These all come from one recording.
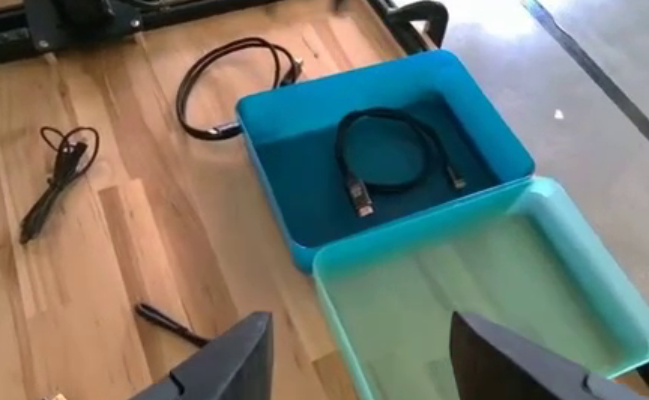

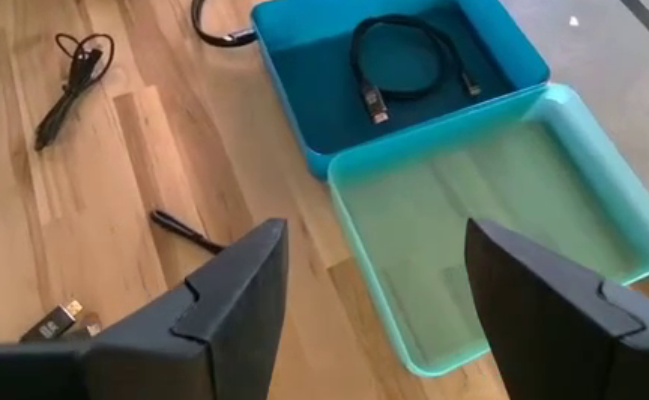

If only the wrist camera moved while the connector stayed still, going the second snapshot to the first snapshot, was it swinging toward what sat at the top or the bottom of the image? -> The top.
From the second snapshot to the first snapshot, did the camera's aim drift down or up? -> Up.
